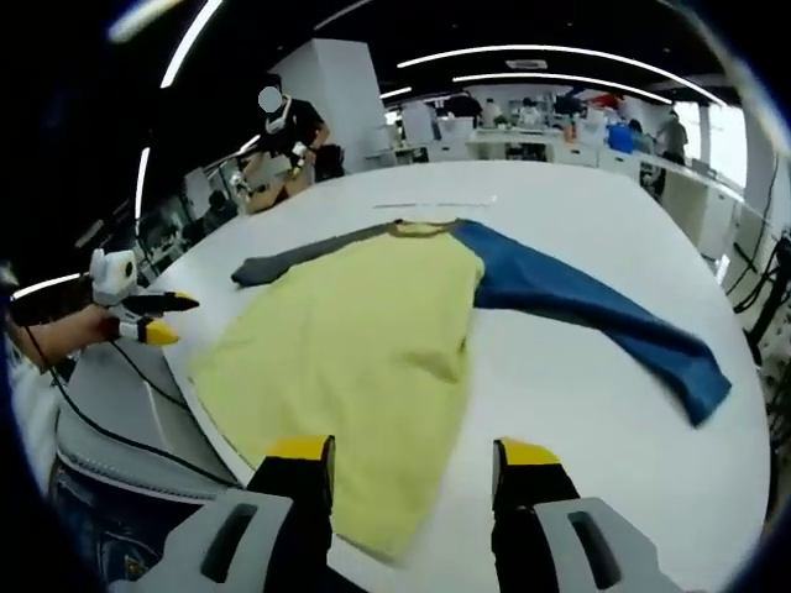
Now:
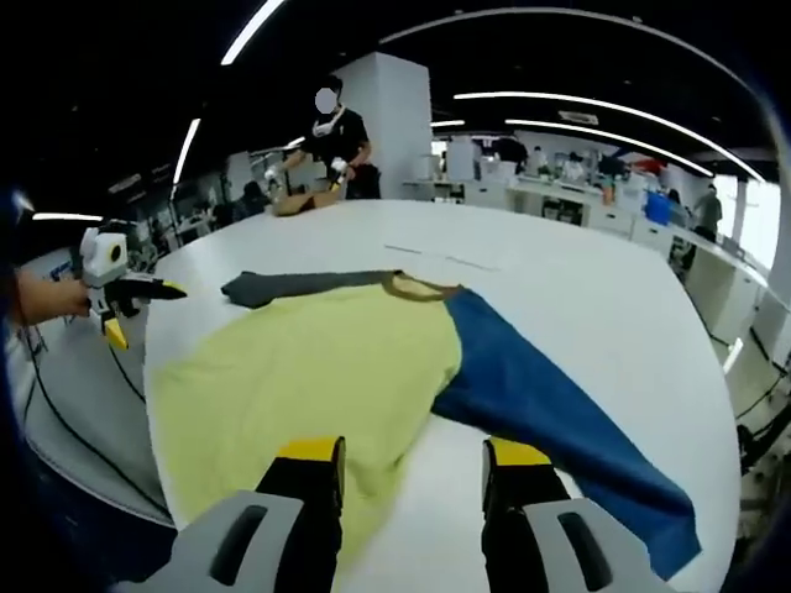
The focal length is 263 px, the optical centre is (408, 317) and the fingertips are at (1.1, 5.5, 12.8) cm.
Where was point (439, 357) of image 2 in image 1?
[464, 268]
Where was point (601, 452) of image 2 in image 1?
[617, 310]
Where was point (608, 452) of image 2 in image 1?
[623, 310]
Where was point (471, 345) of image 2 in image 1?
[486, 255]
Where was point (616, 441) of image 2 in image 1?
[625, 303]
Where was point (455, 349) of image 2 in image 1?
[474, 260]
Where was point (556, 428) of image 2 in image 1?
[576, 297]
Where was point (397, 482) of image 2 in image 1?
[468, 361]
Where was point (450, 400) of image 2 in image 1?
[486, 295]
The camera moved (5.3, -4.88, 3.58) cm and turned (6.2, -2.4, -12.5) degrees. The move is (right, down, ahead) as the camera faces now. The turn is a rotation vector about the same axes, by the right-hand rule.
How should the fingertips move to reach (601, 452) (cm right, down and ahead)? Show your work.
Same point in image 1: (617, 310)
Lens distortion: too large to triangulate
Depth by eye ≈ 14.6 cm
Right of the camera ≈ 15.3 cm
Down from the camera ≈ 10.7 cm
Offset = (right, down, depth) - fingertips = (15.3, 10.7, 14.6) - (1.1, 5.5, 12.8) = (14.2, 5.2, 1.8) cm
Between the fingers? no
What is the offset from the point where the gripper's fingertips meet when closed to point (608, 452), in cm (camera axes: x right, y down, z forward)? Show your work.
Same point in image 1: (623, 310)
Lens distortion: too large to triangulate
Depth by eye ≈ 14.4 cm
Right of the camera ≈ 16.1 cm
Down from the camera ≈ 10.9 cm
Offset = (right, down, depth) - fingertips = (16.1, 10.9, 14.4) - (1.1, 5.5, 12.8) = (15.0, 5.4, 1.6) cm
Between the fingers? no
